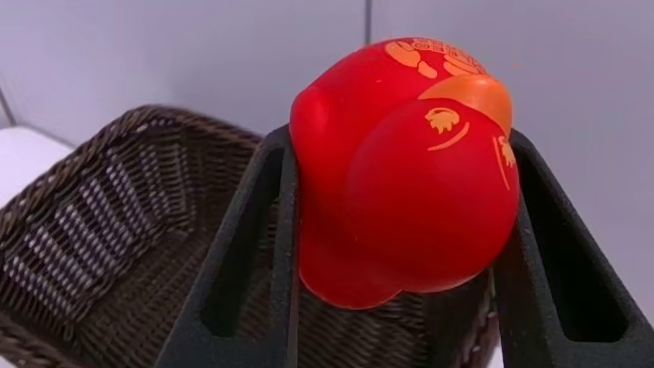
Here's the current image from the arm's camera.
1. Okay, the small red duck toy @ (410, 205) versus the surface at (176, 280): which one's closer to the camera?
the small red duck toy @ (410, 205)
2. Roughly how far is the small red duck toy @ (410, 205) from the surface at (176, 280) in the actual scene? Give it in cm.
about 40.2 cm
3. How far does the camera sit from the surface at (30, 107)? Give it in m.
about 0.599 m
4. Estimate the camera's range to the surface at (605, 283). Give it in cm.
about 8.3 cm
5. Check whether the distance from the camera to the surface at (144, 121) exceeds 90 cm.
no
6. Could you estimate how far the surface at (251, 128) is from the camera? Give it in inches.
about 17.2 in
